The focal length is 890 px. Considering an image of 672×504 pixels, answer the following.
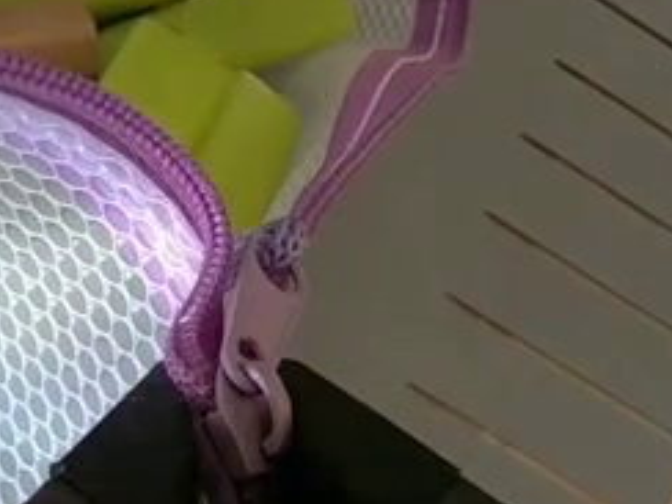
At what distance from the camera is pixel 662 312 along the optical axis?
1.099 ft

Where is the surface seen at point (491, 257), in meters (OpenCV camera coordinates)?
(0.049, 0.002, 0.311)

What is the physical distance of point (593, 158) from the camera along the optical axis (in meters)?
0.335

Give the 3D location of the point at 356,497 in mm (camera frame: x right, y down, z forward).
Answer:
(1, 19, 73)

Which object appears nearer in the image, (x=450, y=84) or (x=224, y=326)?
(x=224, y=326)

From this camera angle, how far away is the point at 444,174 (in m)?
0.310

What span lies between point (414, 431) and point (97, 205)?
0.206 meters

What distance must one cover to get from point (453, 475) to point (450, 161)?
0.240m

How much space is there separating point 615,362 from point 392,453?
0.844ft

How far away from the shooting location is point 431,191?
0.307 m

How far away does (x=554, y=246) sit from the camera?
322mm

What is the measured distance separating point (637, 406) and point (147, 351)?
0.252 meters

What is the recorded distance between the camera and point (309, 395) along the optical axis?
9.4 cm

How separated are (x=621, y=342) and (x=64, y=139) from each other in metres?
0.264

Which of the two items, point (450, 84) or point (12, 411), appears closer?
point (12, 411)

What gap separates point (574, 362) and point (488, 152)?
0.244 ft

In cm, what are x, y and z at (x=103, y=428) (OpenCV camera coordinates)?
(-2.2, 1.6, 8.1)

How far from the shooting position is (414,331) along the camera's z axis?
29.5 cm

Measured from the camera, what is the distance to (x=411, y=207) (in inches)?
11.92

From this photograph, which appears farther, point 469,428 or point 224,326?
point 469,428

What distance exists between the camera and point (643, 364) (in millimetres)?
328
